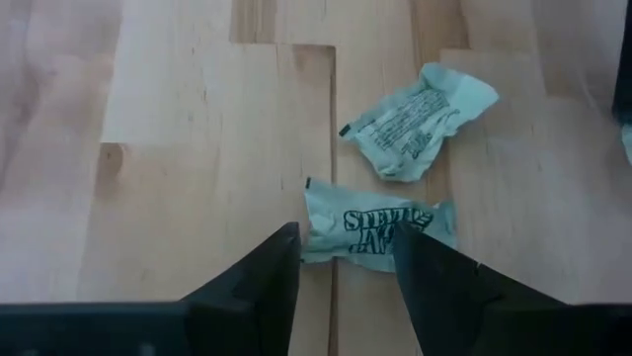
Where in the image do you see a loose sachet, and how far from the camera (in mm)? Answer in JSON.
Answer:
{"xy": [368, 229], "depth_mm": 107}

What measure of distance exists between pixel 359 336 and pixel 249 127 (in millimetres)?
84

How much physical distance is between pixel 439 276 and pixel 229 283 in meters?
0.05

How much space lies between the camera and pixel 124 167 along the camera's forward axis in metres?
0.12

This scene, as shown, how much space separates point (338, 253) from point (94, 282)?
0.08m

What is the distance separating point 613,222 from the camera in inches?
4.68

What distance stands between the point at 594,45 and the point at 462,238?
0.10m

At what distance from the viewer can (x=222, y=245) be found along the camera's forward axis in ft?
0.36

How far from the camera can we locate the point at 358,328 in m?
0.11

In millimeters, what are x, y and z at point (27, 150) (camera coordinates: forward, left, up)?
(115, 106, 11)

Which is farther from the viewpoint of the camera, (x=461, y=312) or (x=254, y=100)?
(x=254, y=100)

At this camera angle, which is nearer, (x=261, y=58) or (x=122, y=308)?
(x=122, y=308)

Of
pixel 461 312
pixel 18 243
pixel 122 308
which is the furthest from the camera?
pixel 18 243

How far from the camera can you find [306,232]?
11.2cm

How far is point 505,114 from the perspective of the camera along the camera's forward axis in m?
0.13

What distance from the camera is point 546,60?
13.3 cm

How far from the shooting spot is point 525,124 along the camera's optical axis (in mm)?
126

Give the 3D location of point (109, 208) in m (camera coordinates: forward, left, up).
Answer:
(0.112, 0.074, -0.010)
